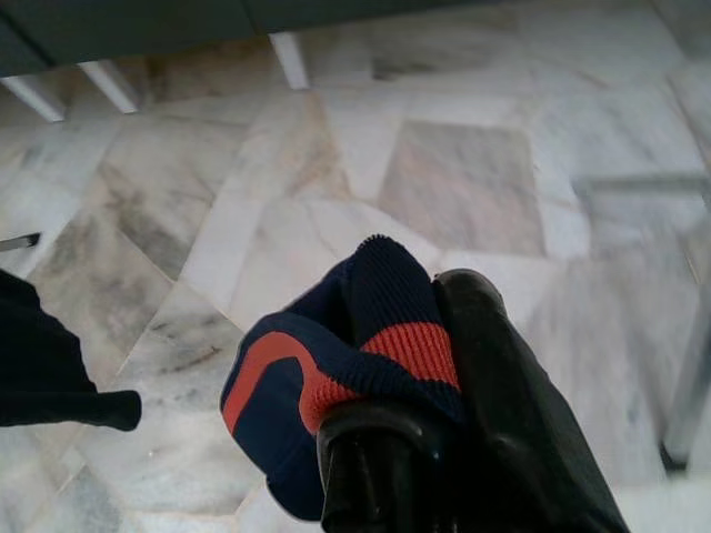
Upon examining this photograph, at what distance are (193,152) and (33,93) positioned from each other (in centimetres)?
39.2

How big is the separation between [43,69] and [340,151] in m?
0.565

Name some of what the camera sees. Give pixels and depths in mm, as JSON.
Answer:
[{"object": "navy-and-red garment", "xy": [333, 384], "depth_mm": 59}]

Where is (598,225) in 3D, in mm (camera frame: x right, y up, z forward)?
(404, 58, 743)

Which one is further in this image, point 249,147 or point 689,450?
point 249,147

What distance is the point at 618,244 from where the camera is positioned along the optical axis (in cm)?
72.4

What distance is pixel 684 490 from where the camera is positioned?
0.575 m

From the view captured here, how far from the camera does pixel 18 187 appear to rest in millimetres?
1005

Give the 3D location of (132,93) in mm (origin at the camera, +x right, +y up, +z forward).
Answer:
(-508, 379, 1010)

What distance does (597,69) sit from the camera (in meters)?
0.859

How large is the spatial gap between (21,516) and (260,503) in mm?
401

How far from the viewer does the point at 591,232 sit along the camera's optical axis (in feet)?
2.429

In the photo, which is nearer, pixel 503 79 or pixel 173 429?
pixel 173 429

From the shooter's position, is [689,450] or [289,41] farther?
[289,41]

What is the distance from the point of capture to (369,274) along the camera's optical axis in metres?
0.076

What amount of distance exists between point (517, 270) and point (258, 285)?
0.449 meters

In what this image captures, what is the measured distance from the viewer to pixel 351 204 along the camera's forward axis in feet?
2.747

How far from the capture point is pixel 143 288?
84.8cm
